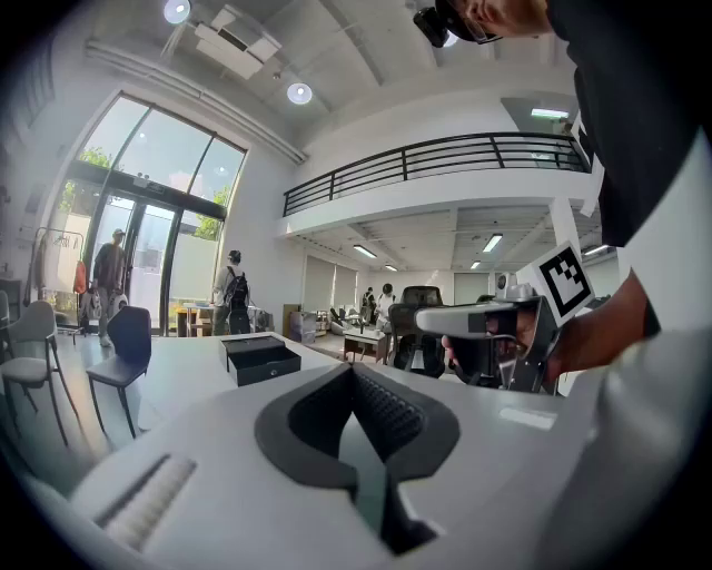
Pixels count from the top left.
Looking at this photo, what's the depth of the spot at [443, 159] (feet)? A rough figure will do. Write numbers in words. eight feet
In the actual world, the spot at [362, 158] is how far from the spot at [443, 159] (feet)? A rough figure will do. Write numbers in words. five feet
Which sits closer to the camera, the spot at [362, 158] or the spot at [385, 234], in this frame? the spot at [362, 158]
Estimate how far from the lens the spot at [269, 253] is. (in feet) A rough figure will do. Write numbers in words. thirteen feet
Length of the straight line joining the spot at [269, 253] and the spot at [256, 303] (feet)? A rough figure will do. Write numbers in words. four feet
